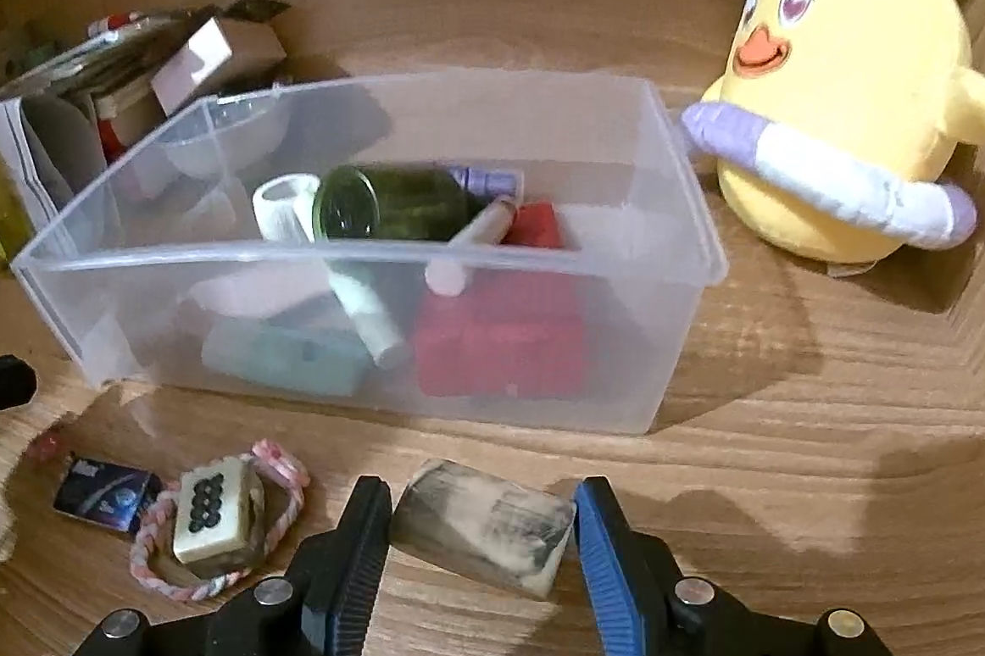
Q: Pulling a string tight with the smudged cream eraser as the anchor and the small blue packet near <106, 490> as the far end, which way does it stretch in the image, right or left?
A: left
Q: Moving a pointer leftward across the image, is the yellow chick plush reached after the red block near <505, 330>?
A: no
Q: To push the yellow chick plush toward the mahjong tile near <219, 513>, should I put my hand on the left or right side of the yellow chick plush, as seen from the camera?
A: right
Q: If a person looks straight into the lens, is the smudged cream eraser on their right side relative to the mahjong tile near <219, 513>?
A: no
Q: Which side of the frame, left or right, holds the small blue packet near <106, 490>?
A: left
